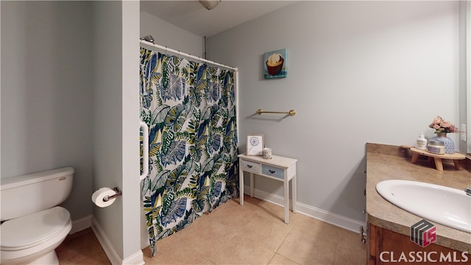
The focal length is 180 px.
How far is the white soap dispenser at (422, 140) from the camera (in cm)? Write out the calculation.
Opposite edges: (422, 132), (420, 149)
Physical span ~ 12.9 cm
Span in the image = sqrt((422 - 420)**2 + (149 - 132)**2) = 17 px
Depth = focal length * physical span / span in the image = 180 * 12.9 / 17 = 136.6 cm
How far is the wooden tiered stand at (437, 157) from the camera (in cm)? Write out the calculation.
Opposite edges: (409, 150), (466, 158)
Physical span ~ 39.9 cm
Span in the image = sqrt((466 - 409)**2 + (158 - 150)**2) = 58 px
Depth = focal length * physical span / span in the image = 180 * 39.9 / 58 = 123.8 cm
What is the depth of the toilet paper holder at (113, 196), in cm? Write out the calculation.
Opposite edges: (102, 200), (120, 190)
Physical span ~ 14.6 cm
Span in the image = sqrt((120 - 102)**2 + (200 - 190)**2) = 21 px
Depth = focal length * physical span / span in the image = 180 * 14.6 / 21 = 125.1 cm
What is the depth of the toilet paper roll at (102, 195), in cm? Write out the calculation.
Opposite edges: (91, 197), (115, 198)
Physical span ~ 17.0 cm
Span in the image = sqrt((115 - 91)**2 + (198 - 197)**2) = 24 px
Depth = focal length * physical span / span in the image = 180 * 17.0 / 24 = 127.5 cm
